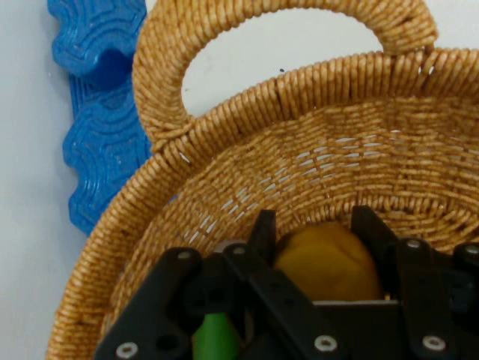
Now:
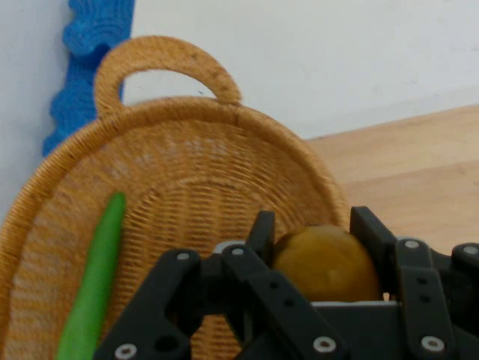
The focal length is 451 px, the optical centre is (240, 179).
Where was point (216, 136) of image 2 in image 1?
[362, 129]
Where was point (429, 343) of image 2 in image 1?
on the gripper
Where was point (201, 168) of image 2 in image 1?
[338, 190]
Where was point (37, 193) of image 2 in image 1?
[82, 312]
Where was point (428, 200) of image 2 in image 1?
out of view
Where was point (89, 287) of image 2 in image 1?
out of view
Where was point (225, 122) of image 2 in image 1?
[395, 94]
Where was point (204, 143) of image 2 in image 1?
[335, 147]
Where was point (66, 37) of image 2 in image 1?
[58, 53]
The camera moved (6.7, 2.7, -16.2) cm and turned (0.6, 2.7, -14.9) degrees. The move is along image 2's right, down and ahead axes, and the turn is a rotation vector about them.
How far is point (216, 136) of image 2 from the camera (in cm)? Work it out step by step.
In image 1: (362, 129)
Lens distortion: small
Corrected for the turn = (362, 129) rotated by (-0.6, -2.7, 14.9) degrees = (348, 164)
Parallax in x = 348 - 216 = 132 px
Pixels from centre = 348 - 240 = 108 px
Depth = (focal length * move right - pixels from centre * move ahead) / parallax = (451 * 6.7 - 108 * (-16.2)) / 132 = (3021.7 - (-1749.6)) / 132 = 4771.3 / 132 = 36.1 cm
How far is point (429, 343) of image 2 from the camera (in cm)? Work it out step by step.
In image 1: it moves with the camera, so can't triangulate
Depth ~ 9.6 cm
